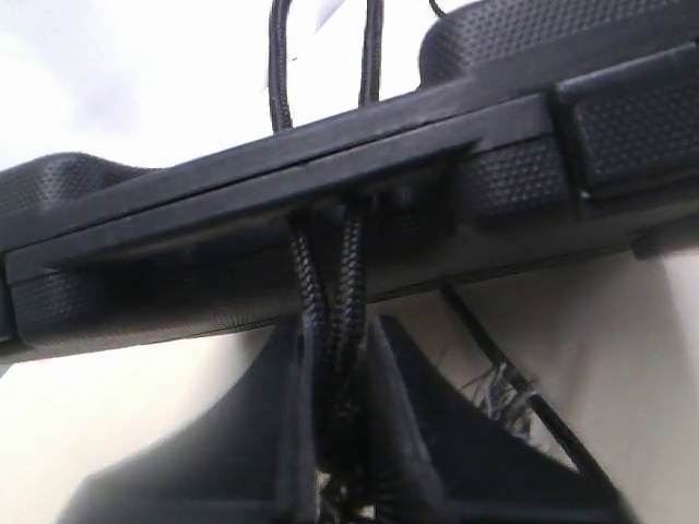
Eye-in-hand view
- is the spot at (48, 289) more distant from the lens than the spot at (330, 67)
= no
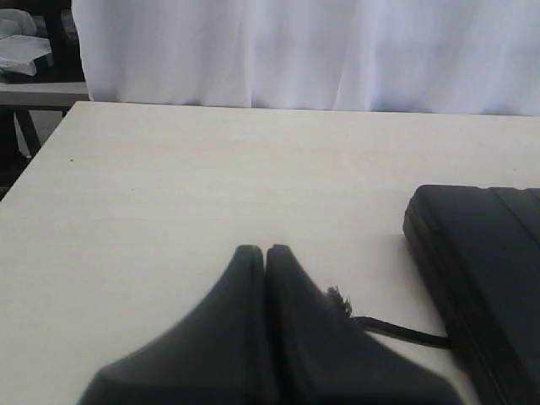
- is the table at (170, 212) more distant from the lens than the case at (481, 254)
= yes
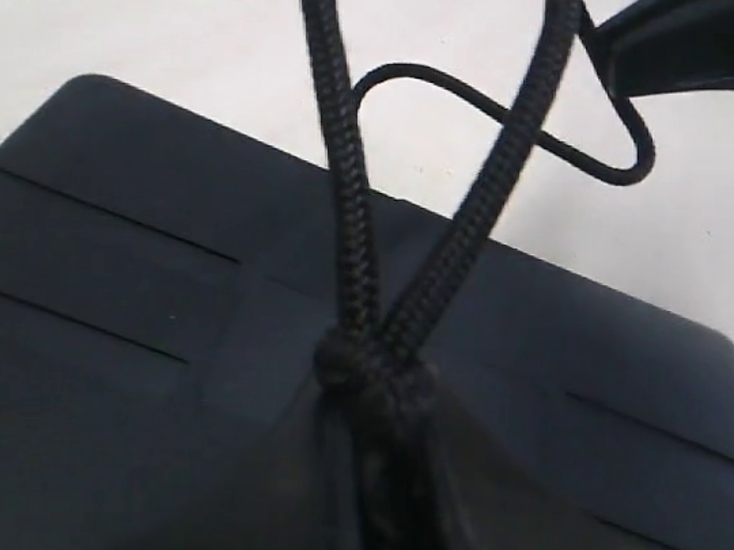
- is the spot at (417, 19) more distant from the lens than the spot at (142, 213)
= yes
